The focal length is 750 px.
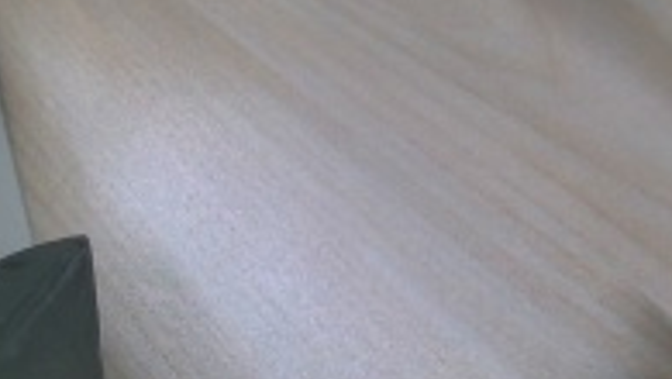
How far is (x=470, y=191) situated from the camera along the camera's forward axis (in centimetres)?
11.8

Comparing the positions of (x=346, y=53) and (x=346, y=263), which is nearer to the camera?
(x=346, y=263)

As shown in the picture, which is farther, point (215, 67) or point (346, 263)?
point (215, 67)

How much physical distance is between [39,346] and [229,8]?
0.267 ft

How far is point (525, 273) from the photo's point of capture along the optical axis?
4.34 inches

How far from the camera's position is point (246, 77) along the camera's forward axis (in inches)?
5.12

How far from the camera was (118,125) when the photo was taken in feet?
0.409

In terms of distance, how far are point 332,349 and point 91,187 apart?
0.047 m

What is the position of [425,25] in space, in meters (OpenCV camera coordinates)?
(0.016, -0.029, 0.136)

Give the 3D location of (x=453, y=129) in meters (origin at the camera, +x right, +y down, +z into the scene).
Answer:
(0.019, -0.010, 0.124)

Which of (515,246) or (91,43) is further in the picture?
(91,43)

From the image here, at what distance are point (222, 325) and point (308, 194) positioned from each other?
25 millimetres

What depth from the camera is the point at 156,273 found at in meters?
0.111

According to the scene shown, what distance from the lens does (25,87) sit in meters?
0.129

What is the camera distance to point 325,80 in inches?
5.09

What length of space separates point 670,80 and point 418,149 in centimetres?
4.6

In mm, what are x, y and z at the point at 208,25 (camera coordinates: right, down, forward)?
(-23, -29, 136)

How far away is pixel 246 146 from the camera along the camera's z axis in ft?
0.402

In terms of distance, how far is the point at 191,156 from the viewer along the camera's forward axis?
12.2cm
